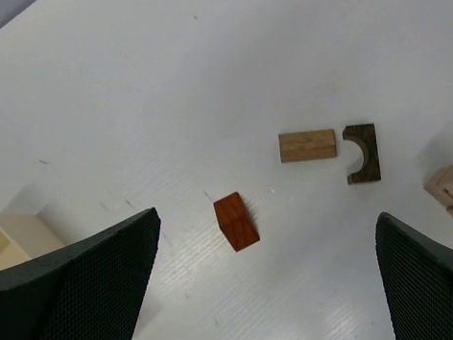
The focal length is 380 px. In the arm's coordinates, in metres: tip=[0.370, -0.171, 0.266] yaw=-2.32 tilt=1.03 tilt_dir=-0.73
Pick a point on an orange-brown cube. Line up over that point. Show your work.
Orange-brown cube: pixel (235, 221)
Where the gripper would land: (284, 223)
Gap right in the image ≈ -0.049 m
Gap up in the image ≈ 0.001 m
Image right, in the arm's axes = (cos(yaw), sin(yaw)) = (cos(-2.32), sin(-2.32)) = (-0.681, -0.732)
Image up, in the arm's axes = (-sin(yaw), cos(yaw)) = (0.732, -0.681)
Move = gap right × image right + gap up × image up = -0.049 × (-0.681, -0.732) + 0.001 × (0.732, -0.681) = (0.034, 0.035) m
Target = tip + move = (0.370, -0.171) + (0.034, 0.035) = (0.404, -0.136) m
Distance to move = √(0.034² + 0.035²) = 0.049 m
Already lined up (within 0.02 m)? 0.049 ≥ 0.02, so no
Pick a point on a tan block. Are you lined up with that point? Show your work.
Tan block: pixel (308, 145)
Where the gripper would land: (284, 223)
Gap right in the image ≈ 0.025 m
Gap up in the image ≈ 0.082 m
Image right, in the arm's axes = (cos(yaw), sin(yaw)) = (cos(-2.32), sin(-2.32)) = (-0.681, -0.732)
Image up, in the arm's axes = (-sin(yaw), cos(yaw)) = (0.732, -0.681)
Move = gap right × image right + gap up × image up = 0.025 × (-0.681, -0.732) + 0.082 × (0.732, -0.681) = (0.043, -0.074) m
Target = tip + move = (0.370, -0.171) + (0.043, -0.074) = (0.413, -0.245) m
Distance to move = √(0.043² + (-0.074)²) = 0.086 m
Lined up (within 0.02 m)? 0.086 ≥ 0.02, so no
